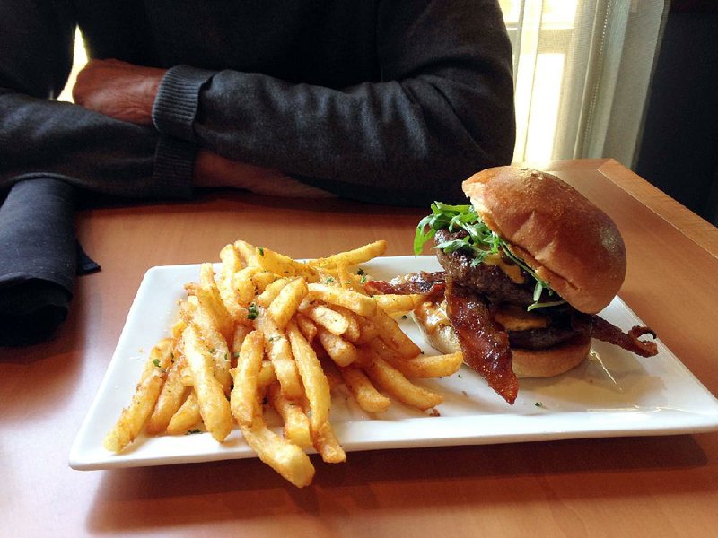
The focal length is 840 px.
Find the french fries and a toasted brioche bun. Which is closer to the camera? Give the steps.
French fries: pixel (280, 356), depth ≈ 47.3 cm
Toasted brioche bun: pixel (520, 356), depth ≈ 52.4 cm
Depths: 47.3 < 52.4
Closer to the camera: french fries
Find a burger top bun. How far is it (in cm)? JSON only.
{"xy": [552, 232], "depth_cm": 51.2}
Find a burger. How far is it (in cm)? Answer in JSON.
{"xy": [520, 277], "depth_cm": 53.4}
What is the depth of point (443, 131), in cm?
71.2
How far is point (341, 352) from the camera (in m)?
0.478
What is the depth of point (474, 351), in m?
0.519
